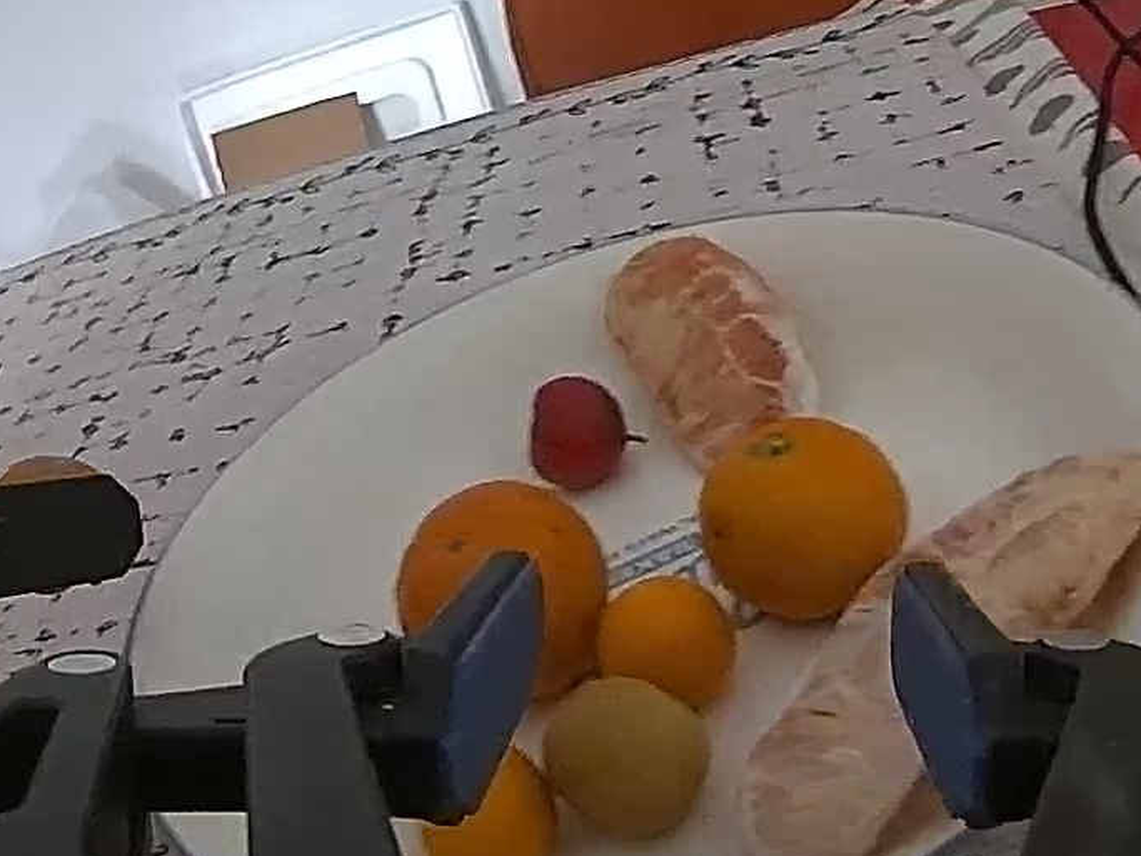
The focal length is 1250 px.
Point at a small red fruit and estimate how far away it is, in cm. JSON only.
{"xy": [579, 434], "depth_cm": 27.9}
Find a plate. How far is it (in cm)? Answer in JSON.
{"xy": [1093, 319], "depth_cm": 23.6}
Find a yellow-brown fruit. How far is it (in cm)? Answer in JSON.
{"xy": [626, 756], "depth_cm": 18.6}
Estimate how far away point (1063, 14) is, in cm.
47.8
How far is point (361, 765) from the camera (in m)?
0.07
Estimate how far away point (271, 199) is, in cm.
54.9
